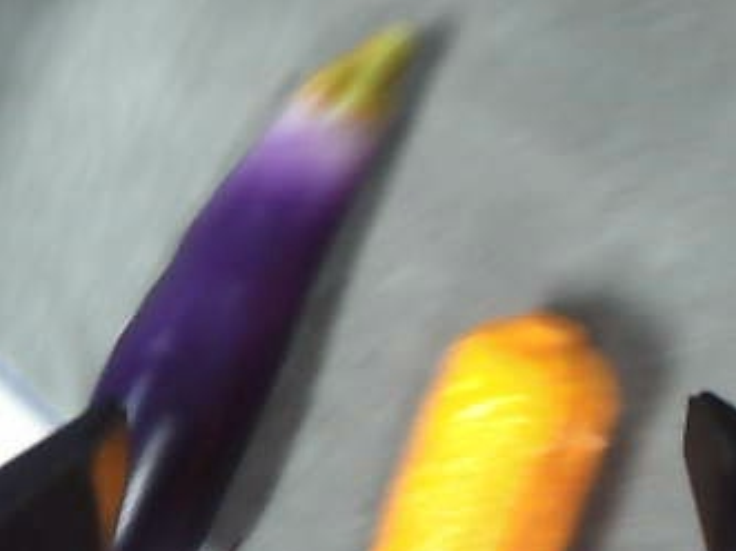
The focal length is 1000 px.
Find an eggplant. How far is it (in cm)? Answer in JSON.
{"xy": [194, 363], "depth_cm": 30.9}
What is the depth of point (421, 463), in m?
0.257
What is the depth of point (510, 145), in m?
0.305
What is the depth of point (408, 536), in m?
0.255
